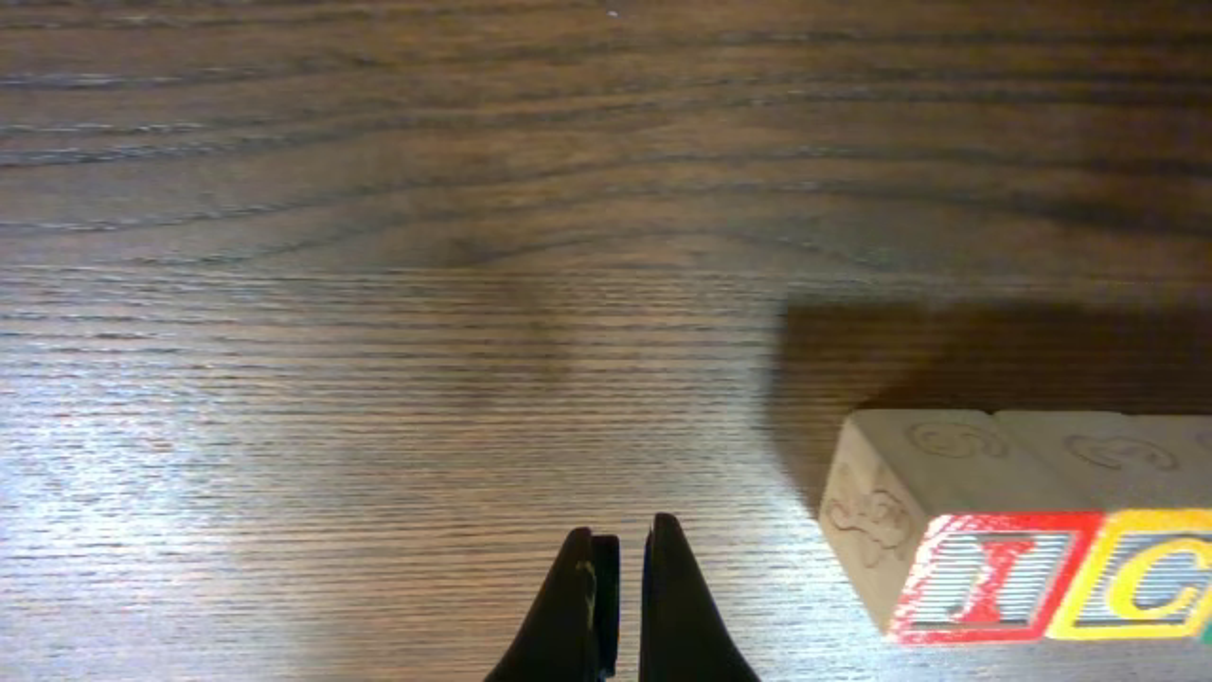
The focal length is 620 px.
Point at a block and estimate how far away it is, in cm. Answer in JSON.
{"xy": [957, 529], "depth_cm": 9.8}
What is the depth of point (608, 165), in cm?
9.7
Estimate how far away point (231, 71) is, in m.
0.087
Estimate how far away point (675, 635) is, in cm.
6.4
